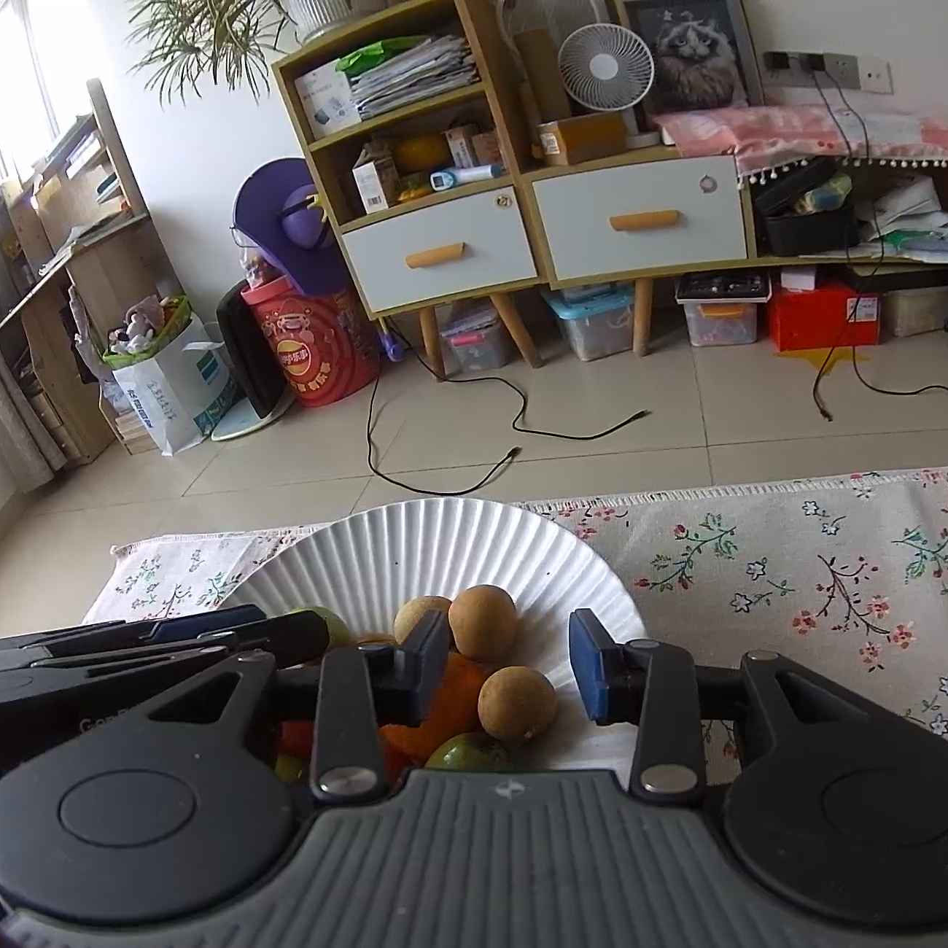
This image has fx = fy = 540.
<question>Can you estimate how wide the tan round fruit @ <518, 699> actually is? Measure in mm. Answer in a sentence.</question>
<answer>To fit around the tan round fruit @ <518, 699>, the fingers should spread 25 mm.</answer>
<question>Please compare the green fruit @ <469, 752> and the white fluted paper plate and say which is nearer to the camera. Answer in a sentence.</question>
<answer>Checking the green fruit @ <469, 752> against the white fluted paper plate, the one with less depth is the green fruit.</answer>
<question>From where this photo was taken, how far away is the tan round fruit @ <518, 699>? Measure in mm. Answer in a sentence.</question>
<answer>In this image, the depth of the tan round fruit @ <518, 699> is roughly 156 mm.</answer>
